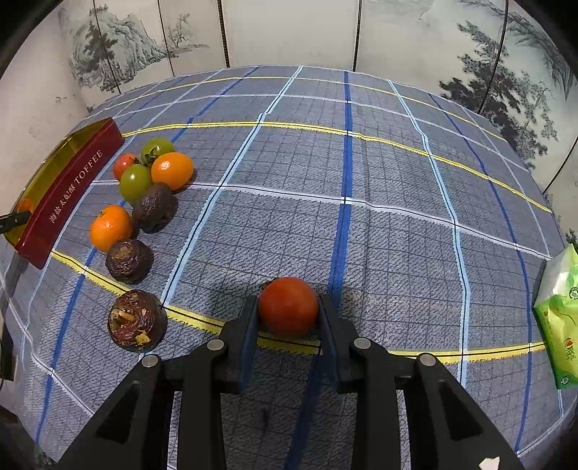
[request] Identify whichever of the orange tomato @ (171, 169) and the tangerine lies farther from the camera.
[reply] the orange tomato
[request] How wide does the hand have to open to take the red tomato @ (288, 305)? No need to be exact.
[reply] 3 centimetres
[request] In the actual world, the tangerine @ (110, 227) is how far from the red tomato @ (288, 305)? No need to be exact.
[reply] 14 centimetres
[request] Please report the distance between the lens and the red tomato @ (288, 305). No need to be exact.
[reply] 10 centimetres
